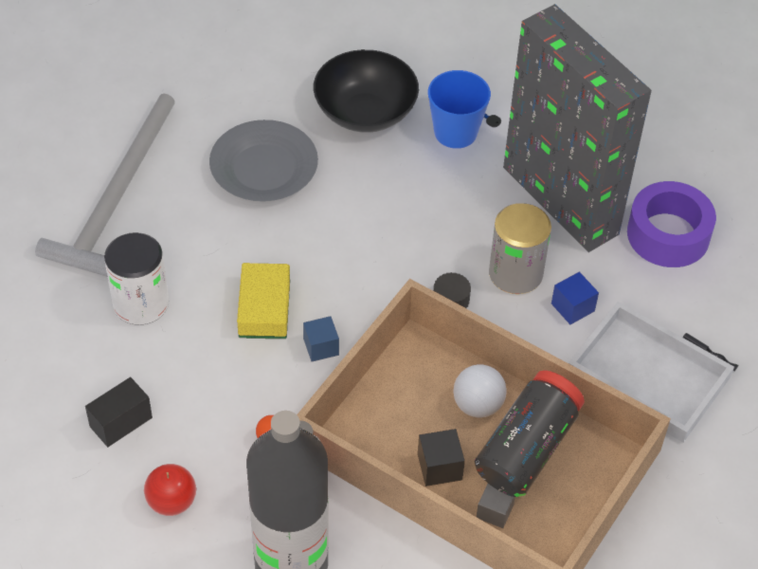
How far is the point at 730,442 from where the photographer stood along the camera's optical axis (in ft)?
6.725

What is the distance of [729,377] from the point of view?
6.892 ft

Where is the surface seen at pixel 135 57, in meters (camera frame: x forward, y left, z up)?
(2.436, 0.367, 0.341)

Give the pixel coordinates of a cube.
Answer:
(574, 298)

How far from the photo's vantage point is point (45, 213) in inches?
88.56

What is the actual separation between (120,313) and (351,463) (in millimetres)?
391

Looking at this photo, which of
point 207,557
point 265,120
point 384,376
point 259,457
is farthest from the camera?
point 265,120

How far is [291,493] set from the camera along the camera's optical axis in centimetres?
172.1

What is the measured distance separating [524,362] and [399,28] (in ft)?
2.183

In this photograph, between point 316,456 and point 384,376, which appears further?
point 384,376

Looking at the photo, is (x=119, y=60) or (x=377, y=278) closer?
(x=377, y=278)

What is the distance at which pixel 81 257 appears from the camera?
7.129ft

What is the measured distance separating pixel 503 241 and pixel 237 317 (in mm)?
360

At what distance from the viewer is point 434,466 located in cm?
196.2

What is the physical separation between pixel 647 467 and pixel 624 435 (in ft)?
0.191

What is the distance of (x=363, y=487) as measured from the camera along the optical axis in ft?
6.521

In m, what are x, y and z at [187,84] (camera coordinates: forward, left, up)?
(2.405, 0.285, 0.296)

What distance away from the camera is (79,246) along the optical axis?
85.99 inches
